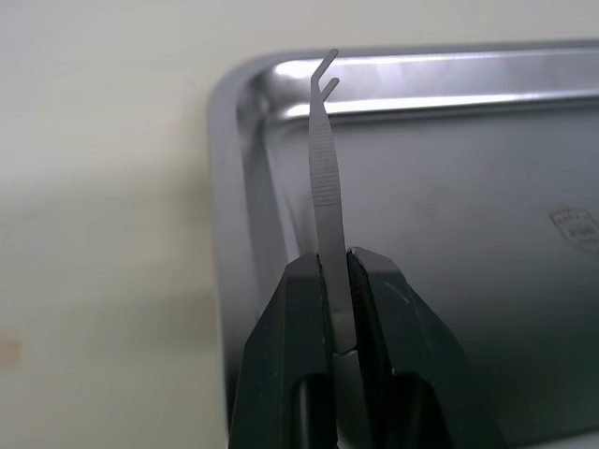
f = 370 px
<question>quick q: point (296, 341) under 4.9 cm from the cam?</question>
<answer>no</answer>
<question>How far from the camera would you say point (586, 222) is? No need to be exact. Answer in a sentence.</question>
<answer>The range from the camera to point (586, 222) is 15 cm.</answer>
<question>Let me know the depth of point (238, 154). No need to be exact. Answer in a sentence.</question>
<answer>From where the picture was taken, point (238, 154) is about 14 cm away.</answer>
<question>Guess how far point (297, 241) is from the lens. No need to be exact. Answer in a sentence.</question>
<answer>The depth of point (297, 241) is 13 cm.</answer>
